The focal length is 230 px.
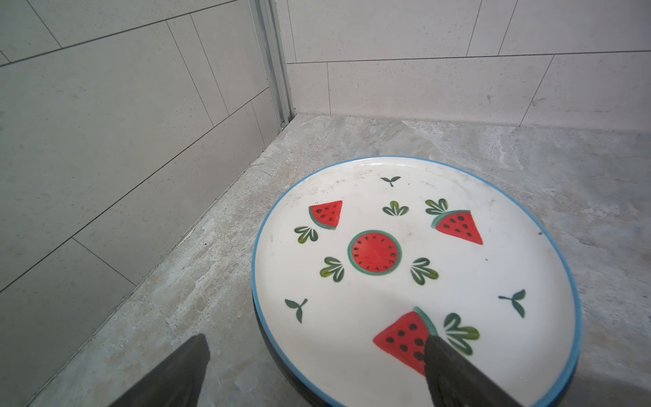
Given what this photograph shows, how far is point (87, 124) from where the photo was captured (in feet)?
0.709

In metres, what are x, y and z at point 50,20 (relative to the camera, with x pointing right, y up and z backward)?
(-0.216, 0.152, -0.186)

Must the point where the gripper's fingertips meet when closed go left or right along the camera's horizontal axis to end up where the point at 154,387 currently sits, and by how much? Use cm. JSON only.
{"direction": "left", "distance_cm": 4.4}

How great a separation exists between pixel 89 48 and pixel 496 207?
1.243ft

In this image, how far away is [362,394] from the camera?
0.116 meters

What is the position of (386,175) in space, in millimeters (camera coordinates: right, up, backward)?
(73, 39, -232)

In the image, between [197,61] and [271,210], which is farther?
[197,61]

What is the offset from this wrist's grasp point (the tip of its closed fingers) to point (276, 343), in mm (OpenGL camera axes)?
(-21, -16, -35)

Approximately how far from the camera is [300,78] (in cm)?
43.4

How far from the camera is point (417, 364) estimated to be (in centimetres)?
12.3

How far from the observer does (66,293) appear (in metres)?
0.221

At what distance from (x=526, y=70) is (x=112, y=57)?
494mm

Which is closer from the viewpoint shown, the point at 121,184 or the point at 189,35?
the point at 121,184

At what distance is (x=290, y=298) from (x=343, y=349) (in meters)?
0.045

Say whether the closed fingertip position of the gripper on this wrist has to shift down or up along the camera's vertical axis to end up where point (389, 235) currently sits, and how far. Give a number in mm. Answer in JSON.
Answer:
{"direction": "up", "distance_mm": 37}

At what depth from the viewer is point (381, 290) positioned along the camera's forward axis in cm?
15.5

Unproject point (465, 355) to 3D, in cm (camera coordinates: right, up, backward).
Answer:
(8.3, -7.1, -12.3)

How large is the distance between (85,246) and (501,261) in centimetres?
36.7

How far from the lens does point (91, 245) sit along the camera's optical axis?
232 mm

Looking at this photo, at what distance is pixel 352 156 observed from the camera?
31.8 cm

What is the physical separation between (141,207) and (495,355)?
0.347 m

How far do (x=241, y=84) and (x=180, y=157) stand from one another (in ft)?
0.525

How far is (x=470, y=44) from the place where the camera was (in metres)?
0.313

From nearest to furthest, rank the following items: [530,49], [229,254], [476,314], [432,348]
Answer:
1. [432,348]
2. [476,314]
3. [229,254]
4. [530,49]

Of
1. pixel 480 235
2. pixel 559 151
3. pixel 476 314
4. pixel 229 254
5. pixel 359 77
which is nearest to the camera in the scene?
pixel 476 314

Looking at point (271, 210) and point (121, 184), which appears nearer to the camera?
point (271, 210)

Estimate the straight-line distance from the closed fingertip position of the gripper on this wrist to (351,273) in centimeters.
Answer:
7.8
